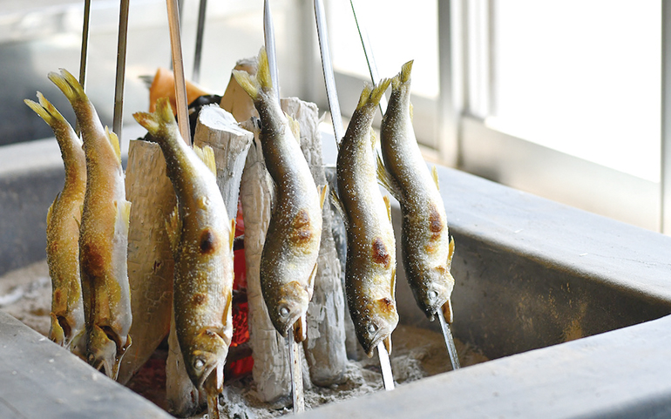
How wide does the hand have to open to take the metal skewer at (449,341)? Use cm. Tell me briefly.

From the image, the width of the metal skewer at (449,341) is estimated at 0.6 cm.

How wide does the hand have to open to take the grilled fish at (196,254)? Use cm. Tell me briefly.

From the image, the width of the grilled fish at (196,254) is estimated at 3.5 cm.

How wide does the hand have to open to take the fish tail at (256,79)? Use cm. Tell me briefly.

From the image, the width of the fish tail at (256,79) is estimated at 2.8 cm.

